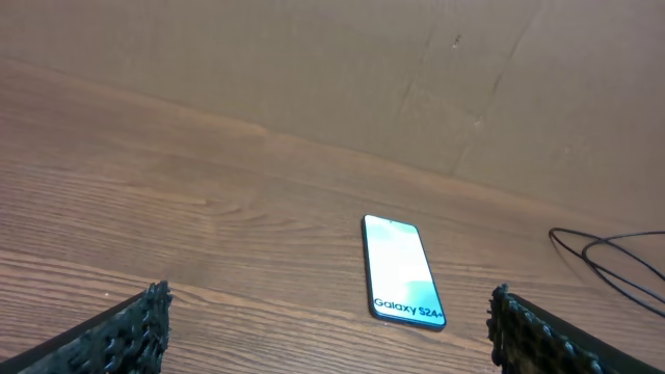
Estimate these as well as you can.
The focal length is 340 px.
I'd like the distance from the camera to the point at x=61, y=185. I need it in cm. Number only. 34.0
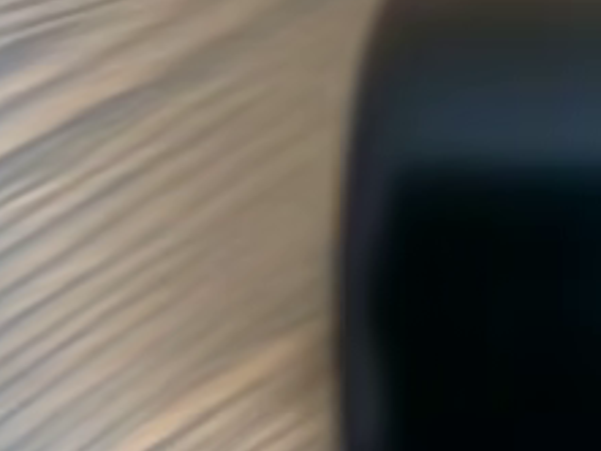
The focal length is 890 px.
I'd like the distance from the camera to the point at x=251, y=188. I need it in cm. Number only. 31.2
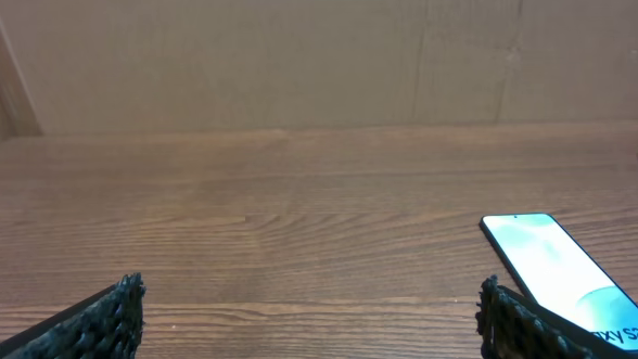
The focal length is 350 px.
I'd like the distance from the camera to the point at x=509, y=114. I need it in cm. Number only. 61.3
